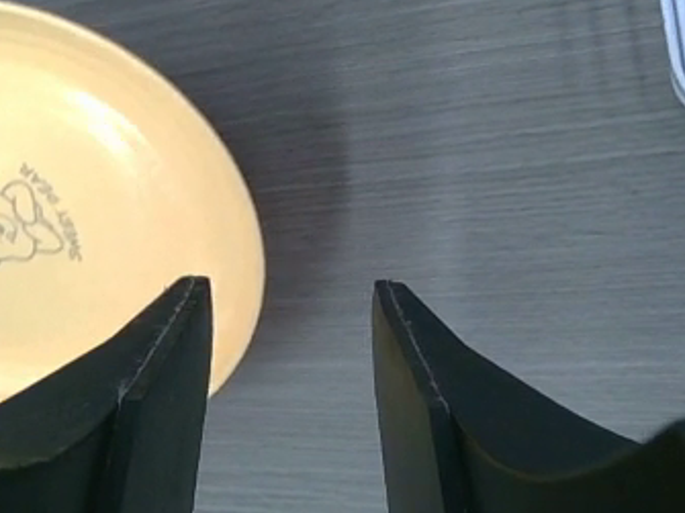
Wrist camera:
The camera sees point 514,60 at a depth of 339mm.
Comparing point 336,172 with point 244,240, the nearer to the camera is point 244,240.
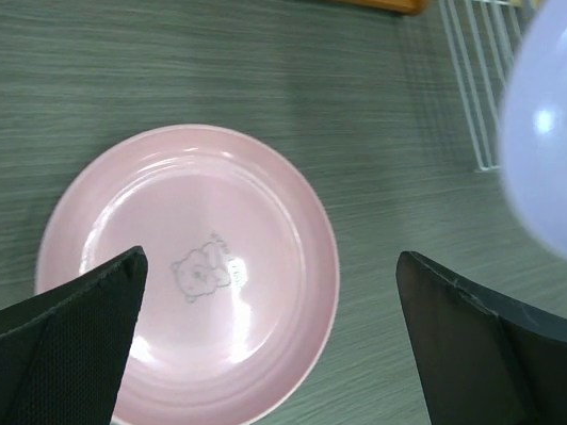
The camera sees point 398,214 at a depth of 390mm.
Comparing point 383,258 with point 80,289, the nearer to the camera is point 80,289.
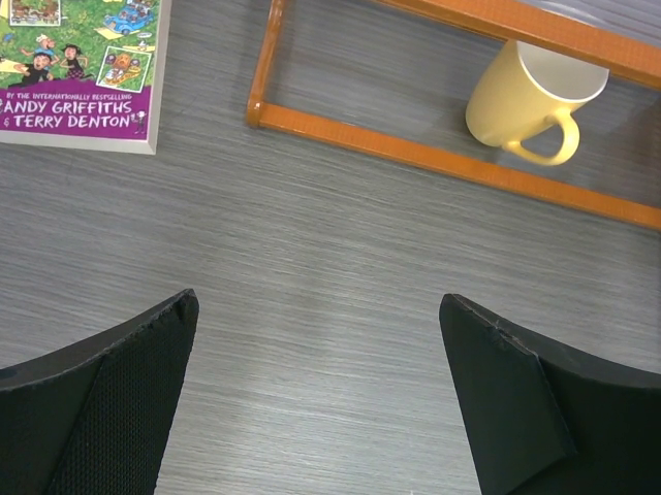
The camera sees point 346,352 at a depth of 356mm.
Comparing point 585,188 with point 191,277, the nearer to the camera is point 191,277.
